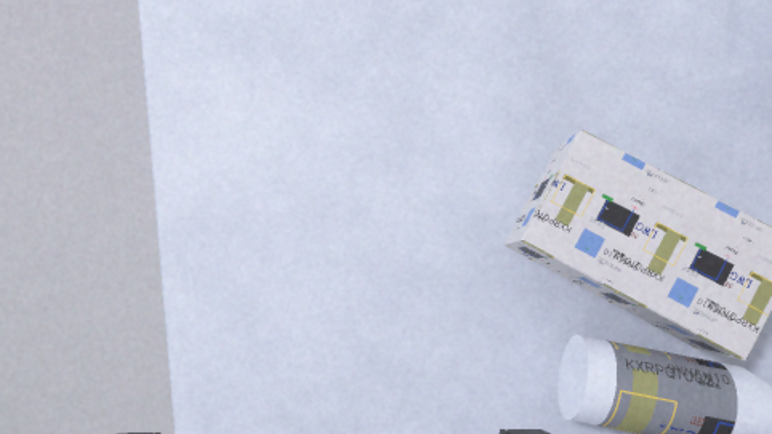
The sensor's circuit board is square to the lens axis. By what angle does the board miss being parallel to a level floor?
6°
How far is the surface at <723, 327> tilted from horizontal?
0°
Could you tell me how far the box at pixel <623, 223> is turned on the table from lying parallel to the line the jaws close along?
30°
